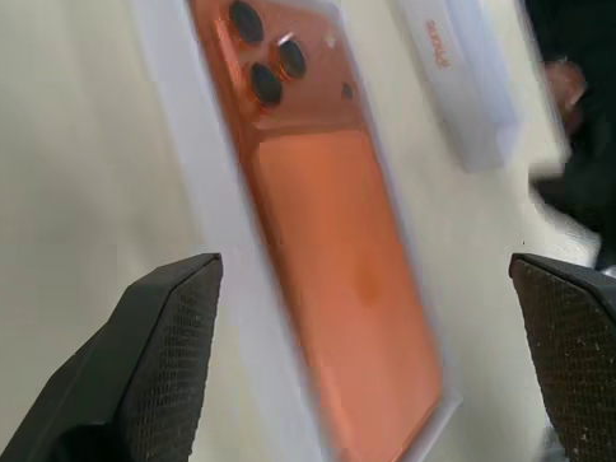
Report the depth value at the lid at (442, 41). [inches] 11.7 in
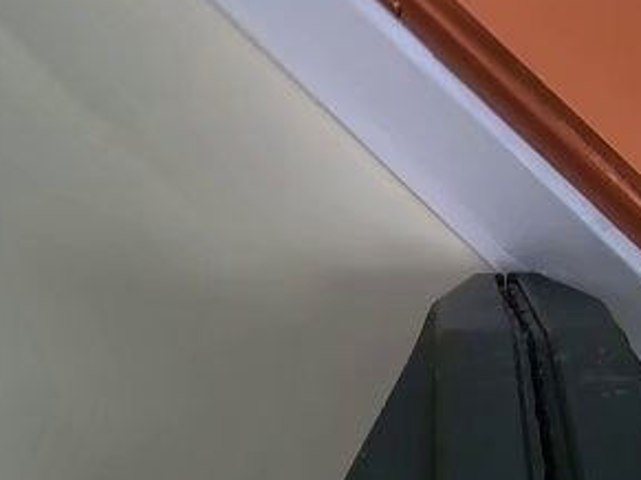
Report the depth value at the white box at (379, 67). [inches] 3.6 in
